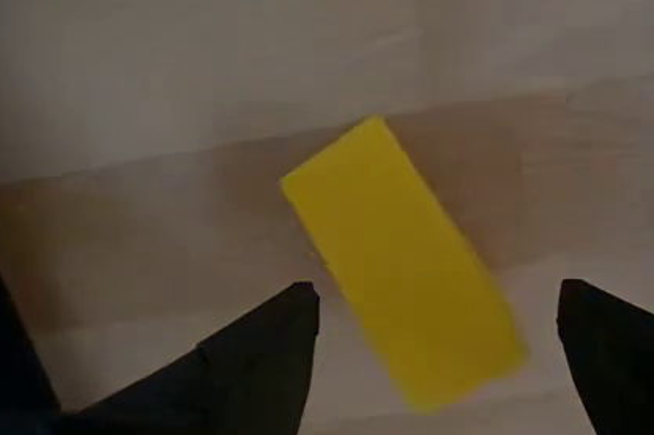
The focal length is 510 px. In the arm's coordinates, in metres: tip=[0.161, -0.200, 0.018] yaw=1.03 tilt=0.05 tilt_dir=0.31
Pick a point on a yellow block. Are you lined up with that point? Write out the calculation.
Yellow block: pixel (401, 262)
Where the gripper would land: (436, 286)
Error right in the image ≈ -0.008 m
Error up in the image ≈ 0.005 m
Image right, in the arm's axes = (cos(yaw), sin(yaw)) = (cos(1.03), sin(1.03)) = (0.515, 0.857)
Image up, in the arm's axes = (-sin(yaw), cos(yaw)) = (-0.857, 0.515)
Move = error right × image right + error up × image up = -0.008 × (0.515, 0.857) + 0.005 × (-0.857, 0.515) = (-0.008, -0.004) m
New position = tip + move = (0.161, -0.200) + (-0.008, -0.004) = (0.153, -0.204) m
Distance to move = √((-0.008)² + (-0.004)²) = 0.009 m
Lined up (within 0.02 m)? 0.009 < 0.02, so yes
